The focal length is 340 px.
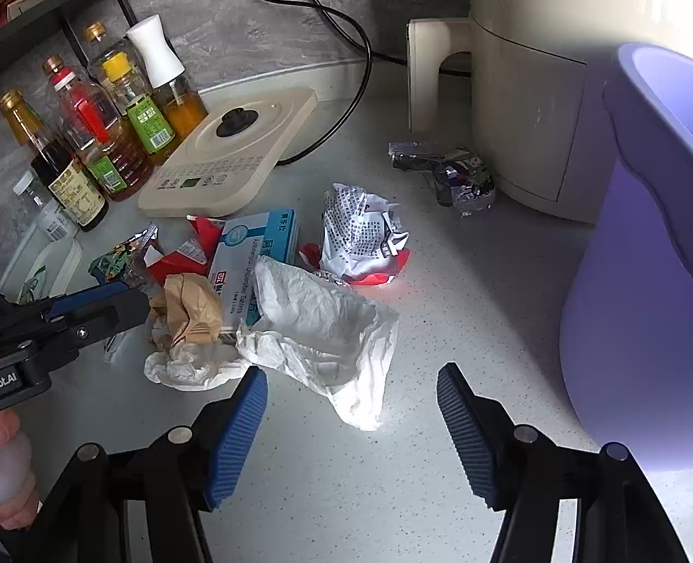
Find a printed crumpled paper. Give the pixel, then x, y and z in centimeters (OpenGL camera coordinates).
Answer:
[362,234], at (0.9, 2.8, -19.9)

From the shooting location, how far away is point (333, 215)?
202mm

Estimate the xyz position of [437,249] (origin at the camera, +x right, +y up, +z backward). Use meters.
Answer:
(0.067, 0.023, -0.240)

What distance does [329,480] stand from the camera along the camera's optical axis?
0.169 metres

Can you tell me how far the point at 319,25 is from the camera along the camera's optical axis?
0.330 meters

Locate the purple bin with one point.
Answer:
(680,256)

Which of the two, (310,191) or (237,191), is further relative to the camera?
(310,191)

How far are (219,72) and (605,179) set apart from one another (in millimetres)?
495

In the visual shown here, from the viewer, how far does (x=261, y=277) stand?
18.2 centimetres

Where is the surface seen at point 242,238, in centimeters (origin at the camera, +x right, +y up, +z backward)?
(-8.2, 3.4, -25.8)

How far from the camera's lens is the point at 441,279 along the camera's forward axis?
22.6 centimetres

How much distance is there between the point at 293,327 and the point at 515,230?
178 mm

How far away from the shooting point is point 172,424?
0.206 metres

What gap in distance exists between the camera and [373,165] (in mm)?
309

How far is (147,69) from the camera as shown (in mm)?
329

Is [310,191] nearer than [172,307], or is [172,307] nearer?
[172,307]

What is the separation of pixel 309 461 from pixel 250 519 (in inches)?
2.18

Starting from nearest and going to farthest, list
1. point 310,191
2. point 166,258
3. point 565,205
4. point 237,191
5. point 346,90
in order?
point 565,205
point 166,258
point 237,191
point 310,191
point 346,90

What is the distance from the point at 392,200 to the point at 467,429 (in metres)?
0.222
